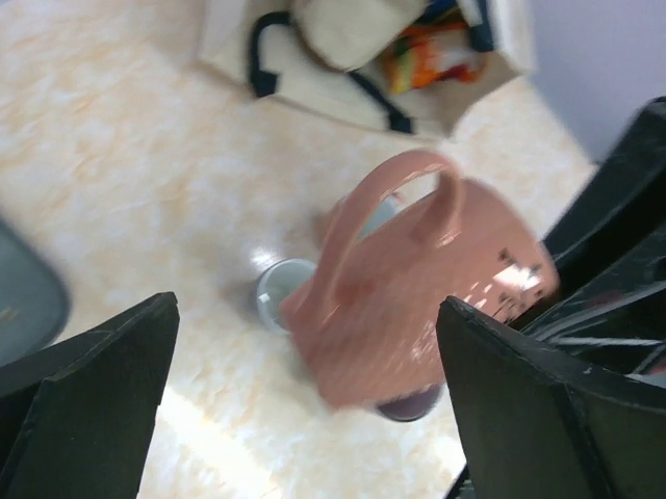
With y growing downward, would a filter keeping objects whose y is greater than the y of the handle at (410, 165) keep the brown mug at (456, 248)?

Yes.

For someone looking through this camera's viewfinder, is the brown mug on their left or right?

Right.

